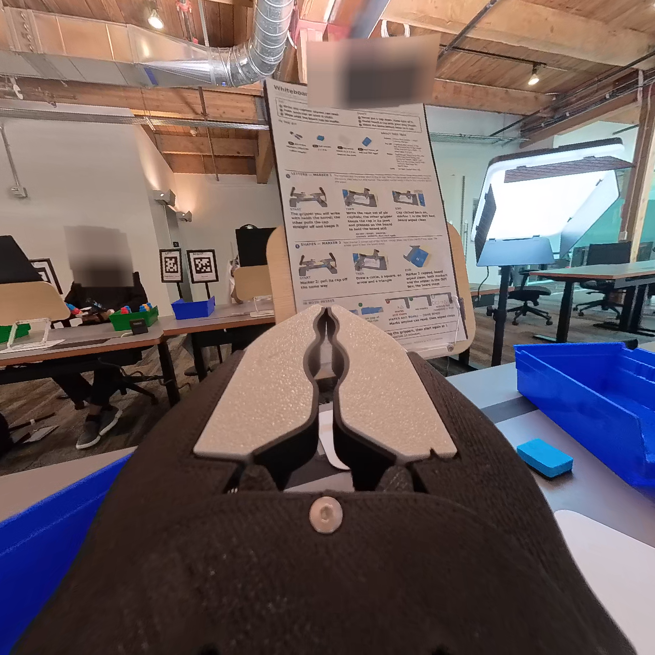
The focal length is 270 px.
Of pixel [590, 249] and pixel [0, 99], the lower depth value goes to pixel [0, 99].
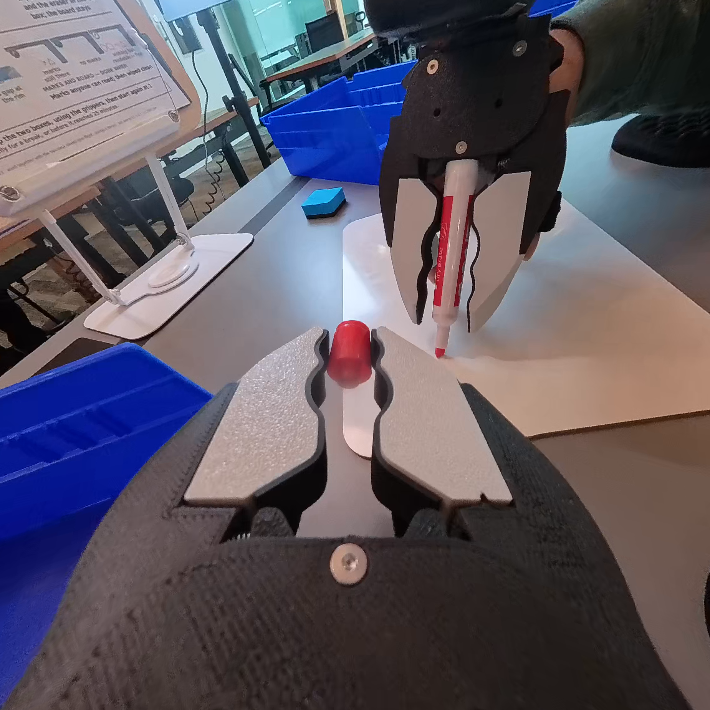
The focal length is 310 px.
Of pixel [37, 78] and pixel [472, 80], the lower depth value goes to pixel [472, 80].
